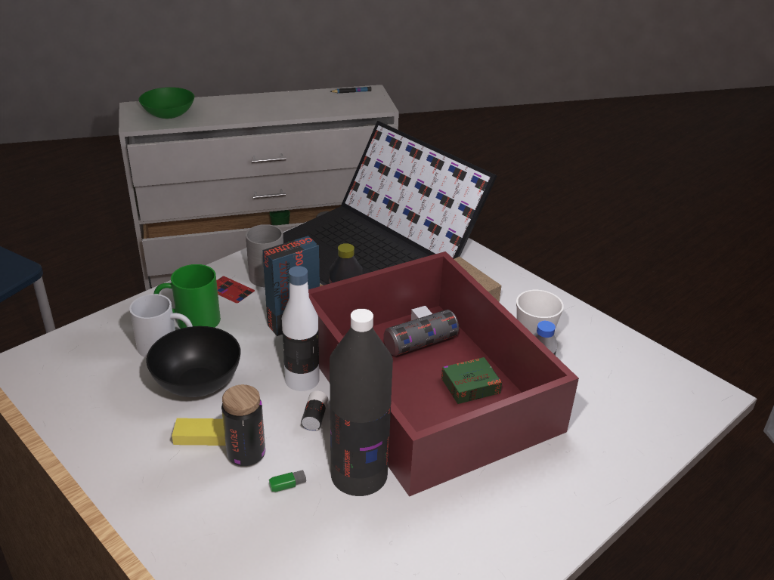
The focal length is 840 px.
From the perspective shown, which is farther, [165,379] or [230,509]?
[165,379]

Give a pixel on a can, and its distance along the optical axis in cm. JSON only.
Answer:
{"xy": [421, 332], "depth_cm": 150.9}

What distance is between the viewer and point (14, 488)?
1271mm

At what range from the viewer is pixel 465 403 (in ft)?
4.687

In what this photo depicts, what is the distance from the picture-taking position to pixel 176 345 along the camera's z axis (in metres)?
1.478

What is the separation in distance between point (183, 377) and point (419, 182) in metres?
0.673

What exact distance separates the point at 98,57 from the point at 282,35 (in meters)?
0.861

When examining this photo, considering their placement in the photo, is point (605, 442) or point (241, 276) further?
point (241, 276)

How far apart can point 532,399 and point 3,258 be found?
5.857 ft

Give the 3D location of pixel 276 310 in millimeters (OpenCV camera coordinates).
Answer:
(-202, 38, 1528)

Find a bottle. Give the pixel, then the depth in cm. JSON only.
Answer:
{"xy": [300, 334], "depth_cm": 137.2}

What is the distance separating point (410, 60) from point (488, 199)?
1.004 m

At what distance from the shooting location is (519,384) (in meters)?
1.456

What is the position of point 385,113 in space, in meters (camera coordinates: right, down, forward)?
(-0.006, -0.550, 2.612)

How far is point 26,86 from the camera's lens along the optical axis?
3891 millimetres

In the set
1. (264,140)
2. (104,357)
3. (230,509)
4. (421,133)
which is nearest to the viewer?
(230,509)

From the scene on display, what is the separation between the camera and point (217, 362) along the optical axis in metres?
1.482

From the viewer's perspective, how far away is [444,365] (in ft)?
4.945

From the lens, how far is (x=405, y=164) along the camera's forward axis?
1836mm
